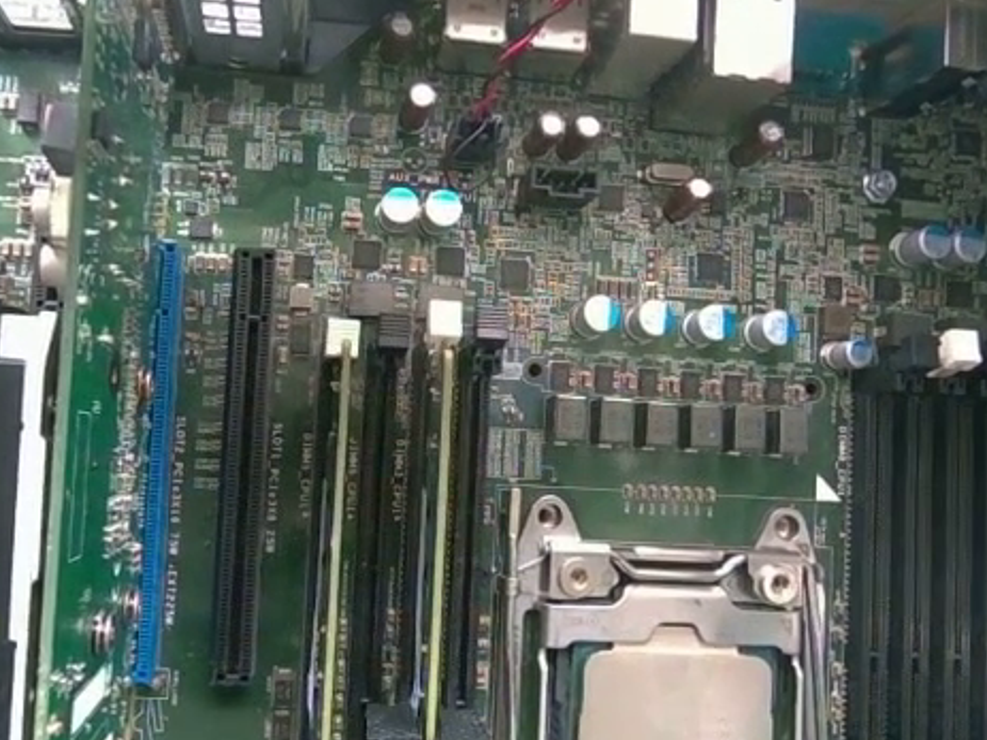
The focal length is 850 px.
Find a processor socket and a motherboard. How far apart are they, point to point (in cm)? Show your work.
Processor socket: pixel (674, 709), depth ≈ 18.2 cm
Motherboard: pixel (248, 154), depth ≈ 18.6 cm
Offset across the image ≈ 15.3 cm
Depth offset = 18.6 - 18.2 = 0.4 cm
Distance = √(offset across the image² + depth offset²) = √(15.3² + 0.4²) = 15.3 cm
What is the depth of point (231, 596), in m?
0.176
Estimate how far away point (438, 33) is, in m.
0.185
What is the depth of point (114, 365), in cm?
13.4
